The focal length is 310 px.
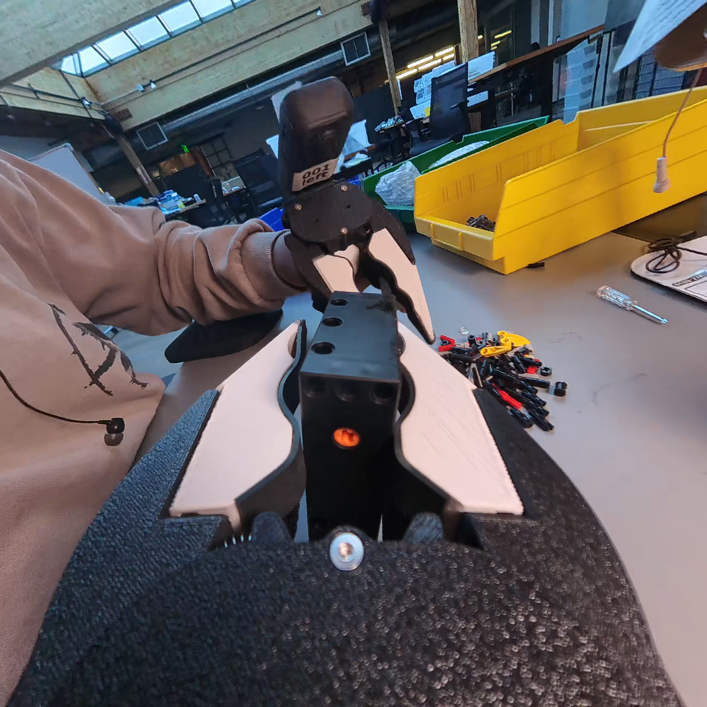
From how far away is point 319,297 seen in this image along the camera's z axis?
24.2 cm

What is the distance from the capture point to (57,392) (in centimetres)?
23.4

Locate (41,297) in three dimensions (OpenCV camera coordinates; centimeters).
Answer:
(-29.2, -5.2, 28.1)

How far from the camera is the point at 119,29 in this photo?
363.5 centimetres

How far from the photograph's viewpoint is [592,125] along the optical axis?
1.516ft

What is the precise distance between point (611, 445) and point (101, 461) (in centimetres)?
34.5

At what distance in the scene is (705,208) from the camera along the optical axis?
0.338 m

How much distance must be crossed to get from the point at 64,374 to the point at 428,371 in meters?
0.295

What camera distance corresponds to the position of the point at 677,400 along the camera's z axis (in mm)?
182

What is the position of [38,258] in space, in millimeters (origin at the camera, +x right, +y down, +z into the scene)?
(-303, -91, 290)

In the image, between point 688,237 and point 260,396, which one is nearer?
point 260,396

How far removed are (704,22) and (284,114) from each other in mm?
297

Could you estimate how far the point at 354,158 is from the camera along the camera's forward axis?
2.512 metres

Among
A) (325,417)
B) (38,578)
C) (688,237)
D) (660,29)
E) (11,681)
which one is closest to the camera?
(325,417)

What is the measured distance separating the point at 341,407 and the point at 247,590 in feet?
0.127

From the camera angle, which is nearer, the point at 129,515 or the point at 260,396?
the point at 129,515

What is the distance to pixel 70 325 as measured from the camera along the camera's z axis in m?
0.274

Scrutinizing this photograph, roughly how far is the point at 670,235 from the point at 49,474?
57.2 centimetres

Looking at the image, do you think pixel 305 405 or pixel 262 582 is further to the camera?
pixel 305 405

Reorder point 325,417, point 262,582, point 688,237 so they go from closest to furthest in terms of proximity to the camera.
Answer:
1. point 262,582
2. point 325,417
3. point 688,237

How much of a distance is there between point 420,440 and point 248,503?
0.137ft

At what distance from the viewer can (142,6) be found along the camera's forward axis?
3.549 m

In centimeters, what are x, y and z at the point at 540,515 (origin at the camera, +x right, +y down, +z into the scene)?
(3.7, 3.2, 6.1)
